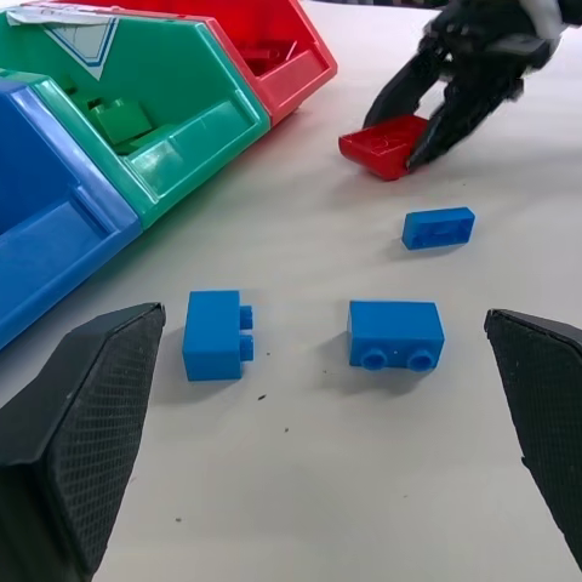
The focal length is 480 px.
Input: If the picture were rotated 270 degrees clockwise, would the red block at [381, 148] appear above or below the small blue block at [216, 351]?
a. above b. below
Output: a
Input: A curtain drawn sideways across the camera's view hides the red block at [381, 148] sooner than the small blue block at [216, 351]. Was it drawn from the right or left?
a. right b. left
Output: a
Input: Scanning the photo bottom row first and moving up, which gets encountered later, the small blue block at [216, 351] or the red block at [381, 148]?
a. the red block b. the small blue block
Output: a
